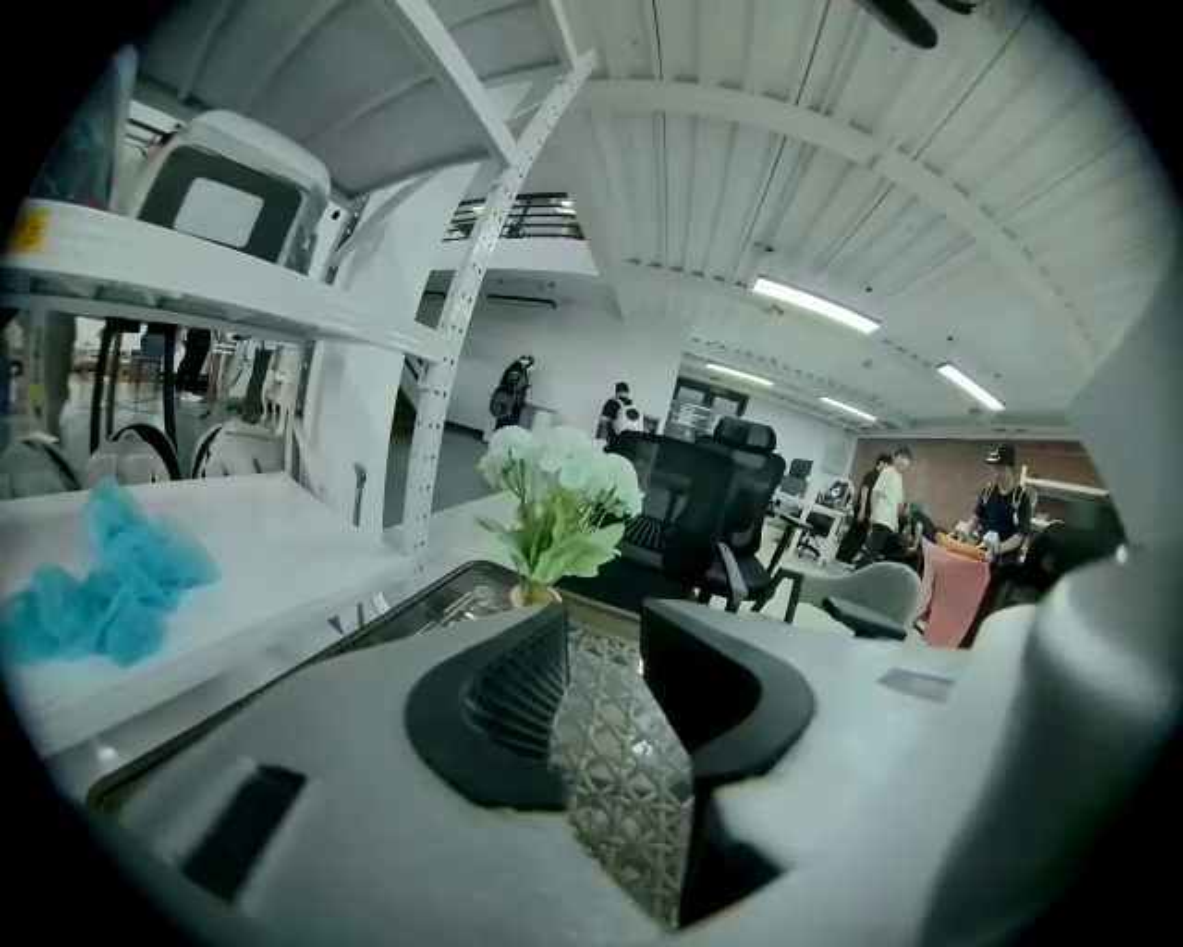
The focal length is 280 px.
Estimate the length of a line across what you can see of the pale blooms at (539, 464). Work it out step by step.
Physical size ≈ 13.6 cm
Endpoints: (484, 457), (634, 477)
Size in pixels = √((634 − 484)² + (477 − 457)²) = 151 px
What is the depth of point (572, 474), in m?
0.207
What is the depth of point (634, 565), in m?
1.075
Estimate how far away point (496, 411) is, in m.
3.605
